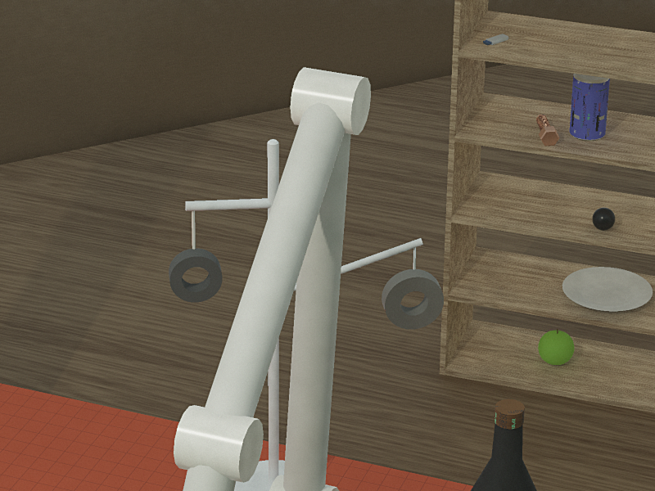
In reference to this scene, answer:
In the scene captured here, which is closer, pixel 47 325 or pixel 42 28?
pixel 47 325

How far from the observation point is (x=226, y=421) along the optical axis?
1873 mm

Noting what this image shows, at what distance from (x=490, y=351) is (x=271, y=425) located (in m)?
1.764

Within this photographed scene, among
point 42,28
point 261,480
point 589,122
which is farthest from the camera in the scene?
point 42,28

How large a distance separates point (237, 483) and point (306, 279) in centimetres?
51.5

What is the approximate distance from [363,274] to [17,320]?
2.411ft

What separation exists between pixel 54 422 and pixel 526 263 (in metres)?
1.681

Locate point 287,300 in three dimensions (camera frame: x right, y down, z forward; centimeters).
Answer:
(-3.6, 5.1, 195.4)

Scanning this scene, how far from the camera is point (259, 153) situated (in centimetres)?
502.1

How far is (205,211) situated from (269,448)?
227.3 cm

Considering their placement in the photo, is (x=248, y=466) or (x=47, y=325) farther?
(x=47, y=325)

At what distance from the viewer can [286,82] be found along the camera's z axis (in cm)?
521.4

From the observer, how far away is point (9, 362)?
4.185 meters

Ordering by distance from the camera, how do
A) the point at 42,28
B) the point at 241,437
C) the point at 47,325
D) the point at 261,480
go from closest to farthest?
the point at 241,437
the point at 261,480
the point at 47,325
the point at 42,28

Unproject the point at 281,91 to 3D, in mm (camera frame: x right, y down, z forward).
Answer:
(-113, -378, 5219)

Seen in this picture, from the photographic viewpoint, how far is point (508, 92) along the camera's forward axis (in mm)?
5339

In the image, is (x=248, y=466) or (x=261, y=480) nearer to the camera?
(x=248, y=466)

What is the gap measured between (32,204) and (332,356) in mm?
2721

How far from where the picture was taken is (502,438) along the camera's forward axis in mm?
2180

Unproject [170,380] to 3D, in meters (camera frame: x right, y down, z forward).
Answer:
(-0.304, 0.263, 4.133)

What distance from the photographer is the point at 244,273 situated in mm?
4510

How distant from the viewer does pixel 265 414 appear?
4031 mm

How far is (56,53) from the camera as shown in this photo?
4894 mm
